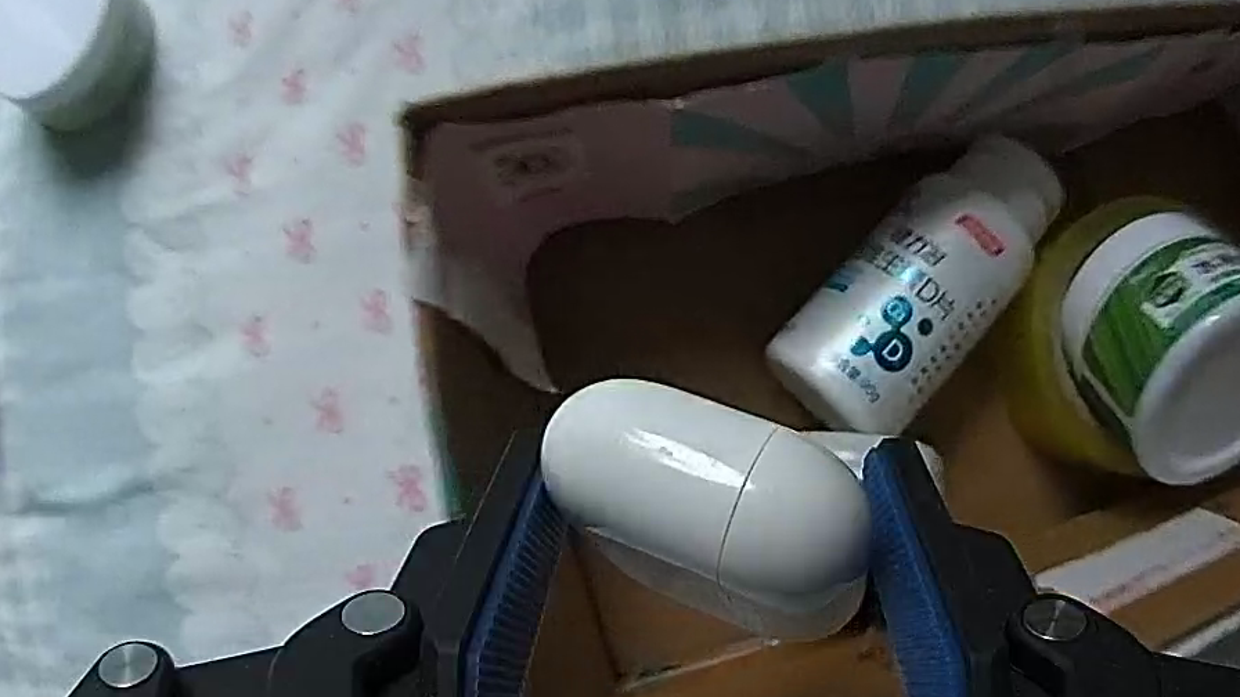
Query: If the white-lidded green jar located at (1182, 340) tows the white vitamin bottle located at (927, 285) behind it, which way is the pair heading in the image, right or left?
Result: Right
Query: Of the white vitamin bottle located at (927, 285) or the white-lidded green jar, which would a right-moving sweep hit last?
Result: The white-lidded green jar
